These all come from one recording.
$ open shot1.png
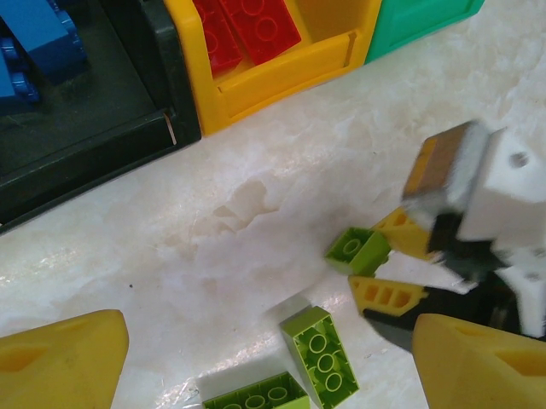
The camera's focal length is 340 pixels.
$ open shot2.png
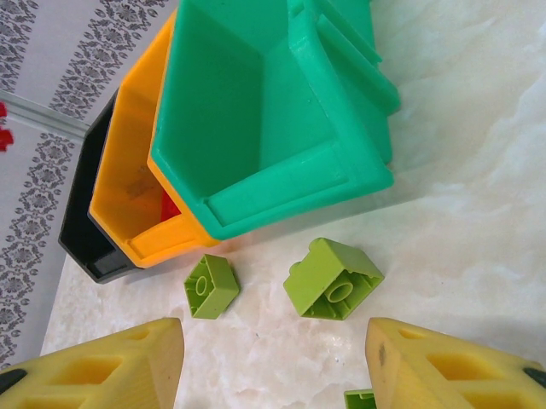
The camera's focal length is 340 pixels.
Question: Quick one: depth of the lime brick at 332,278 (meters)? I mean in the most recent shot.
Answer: 0.139

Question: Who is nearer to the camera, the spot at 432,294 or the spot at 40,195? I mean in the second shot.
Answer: spot at 432,294

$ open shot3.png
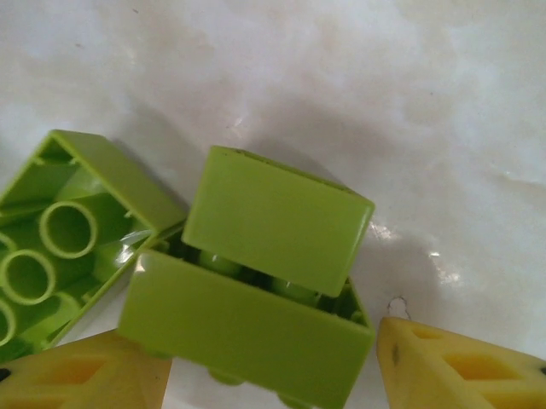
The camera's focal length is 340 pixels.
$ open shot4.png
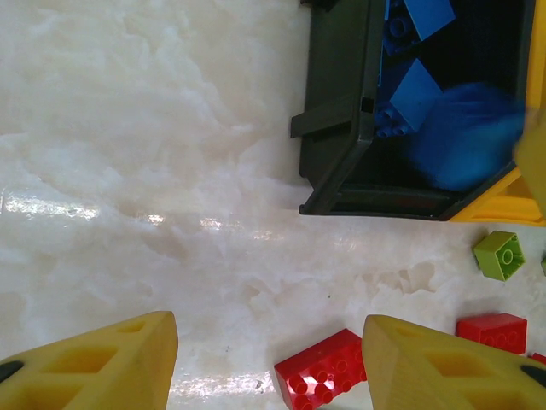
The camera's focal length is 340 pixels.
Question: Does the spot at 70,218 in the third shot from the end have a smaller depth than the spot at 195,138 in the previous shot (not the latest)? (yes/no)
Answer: No

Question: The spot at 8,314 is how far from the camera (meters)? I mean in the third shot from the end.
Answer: 0.642

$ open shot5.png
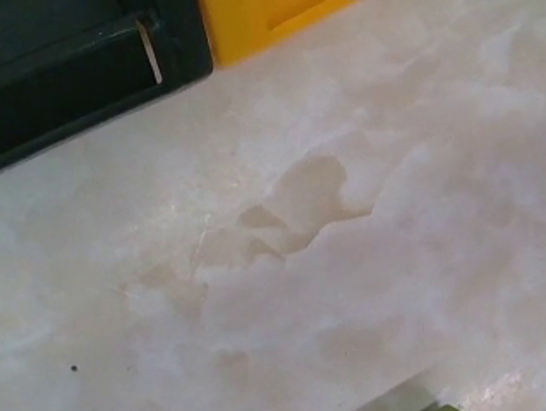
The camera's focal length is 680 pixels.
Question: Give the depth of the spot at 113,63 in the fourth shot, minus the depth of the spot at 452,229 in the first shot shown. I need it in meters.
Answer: 0.071

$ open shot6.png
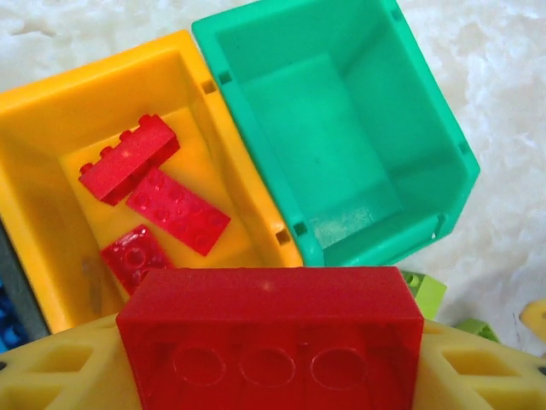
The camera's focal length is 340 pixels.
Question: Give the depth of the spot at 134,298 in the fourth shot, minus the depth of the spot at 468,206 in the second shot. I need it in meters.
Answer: 0.061

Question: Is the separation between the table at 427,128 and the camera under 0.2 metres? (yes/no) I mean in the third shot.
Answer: Yes

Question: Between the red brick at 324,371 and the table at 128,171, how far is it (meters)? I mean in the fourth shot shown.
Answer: 0.181

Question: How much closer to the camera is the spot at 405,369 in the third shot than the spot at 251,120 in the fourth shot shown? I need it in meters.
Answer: 0.143

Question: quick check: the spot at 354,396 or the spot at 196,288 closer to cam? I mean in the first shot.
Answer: spot at 196,288

